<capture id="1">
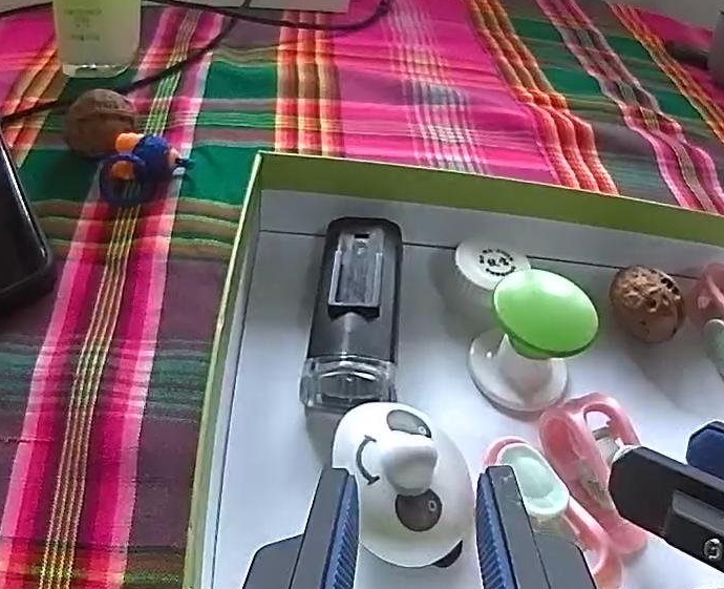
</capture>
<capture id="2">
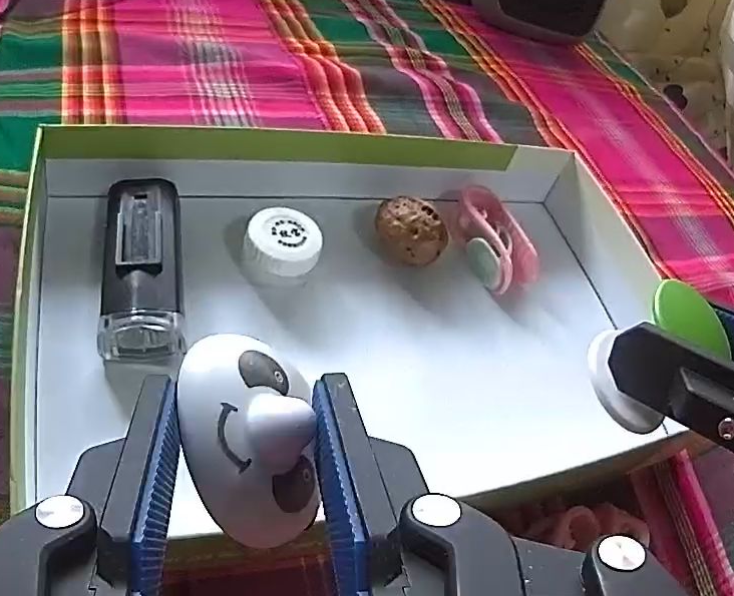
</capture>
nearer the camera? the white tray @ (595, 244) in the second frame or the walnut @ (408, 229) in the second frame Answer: walnut
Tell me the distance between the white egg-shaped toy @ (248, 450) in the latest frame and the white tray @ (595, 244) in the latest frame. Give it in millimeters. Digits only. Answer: 220
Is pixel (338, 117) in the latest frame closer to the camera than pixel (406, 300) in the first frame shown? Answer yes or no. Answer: no
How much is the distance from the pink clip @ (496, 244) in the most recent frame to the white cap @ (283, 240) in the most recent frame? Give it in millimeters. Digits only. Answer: 91
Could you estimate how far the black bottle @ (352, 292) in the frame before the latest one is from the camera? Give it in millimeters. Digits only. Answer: 192
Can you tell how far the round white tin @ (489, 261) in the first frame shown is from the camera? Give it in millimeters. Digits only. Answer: 213
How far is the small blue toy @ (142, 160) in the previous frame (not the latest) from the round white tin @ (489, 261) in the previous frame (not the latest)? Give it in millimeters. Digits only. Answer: 133
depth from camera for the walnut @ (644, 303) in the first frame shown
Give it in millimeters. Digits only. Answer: 207
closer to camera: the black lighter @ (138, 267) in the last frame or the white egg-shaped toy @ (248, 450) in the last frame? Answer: white egg-shaped toy
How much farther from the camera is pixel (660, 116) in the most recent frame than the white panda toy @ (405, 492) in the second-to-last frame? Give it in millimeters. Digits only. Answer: 311
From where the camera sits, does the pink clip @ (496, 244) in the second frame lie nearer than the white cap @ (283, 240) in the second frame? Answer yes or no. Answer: no
